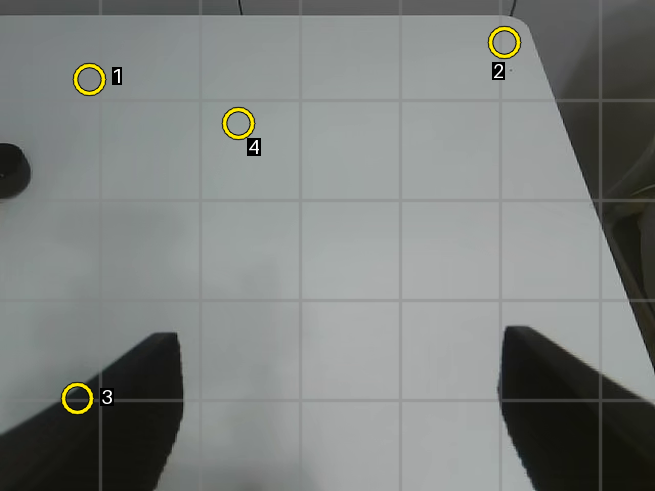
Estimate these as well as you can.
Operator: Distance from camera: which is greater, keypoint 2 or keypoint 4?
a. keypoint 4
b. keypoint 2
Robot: b
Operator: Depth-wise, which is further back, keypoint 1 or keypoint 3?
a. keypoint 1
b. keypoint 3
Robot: a
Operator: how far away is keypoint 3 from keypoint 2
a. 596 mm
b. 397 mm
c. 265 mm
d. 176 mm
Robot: a
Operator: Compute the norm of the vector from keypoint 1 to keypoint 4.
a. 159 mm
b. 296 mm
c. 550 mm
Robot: a
